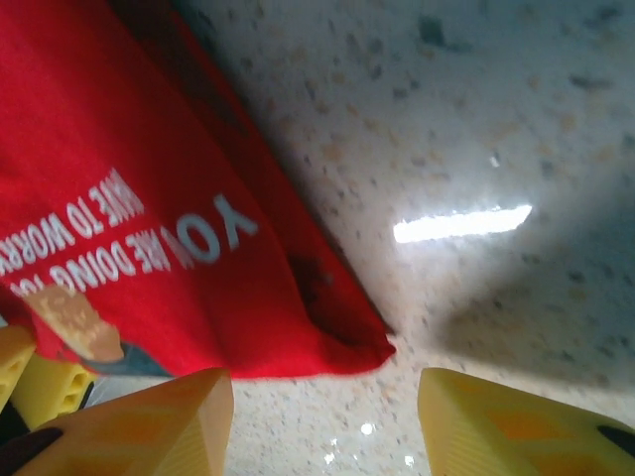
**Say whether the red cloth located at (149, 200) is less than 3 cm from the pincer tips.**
No

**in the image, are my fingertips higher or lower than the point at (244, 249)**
Lower

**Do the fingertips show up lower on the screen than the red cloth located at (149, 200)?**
Yes

